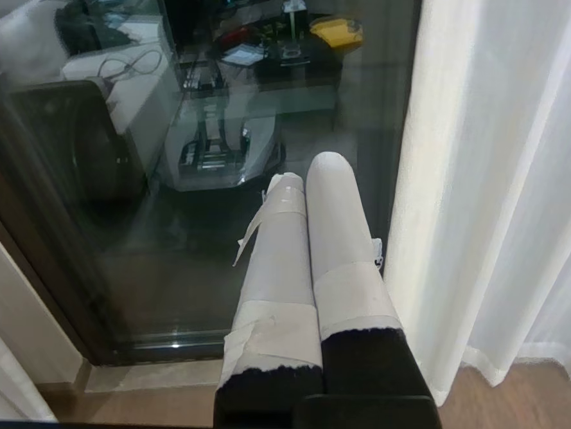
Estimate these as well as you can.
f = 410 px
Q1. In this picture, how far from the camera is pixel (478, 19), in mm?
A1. 611 mm.

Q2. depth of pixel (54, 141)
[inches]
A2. 34.3 in.

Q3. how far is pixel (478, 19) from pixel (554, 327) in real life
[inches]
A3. 40.8 in.

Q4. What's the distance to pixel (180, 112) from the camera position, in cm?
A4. 84.5 cm.

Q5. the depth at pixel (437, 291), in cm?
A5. 100.9 cm.

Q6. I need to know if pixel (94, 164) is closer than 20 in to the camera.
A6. No.

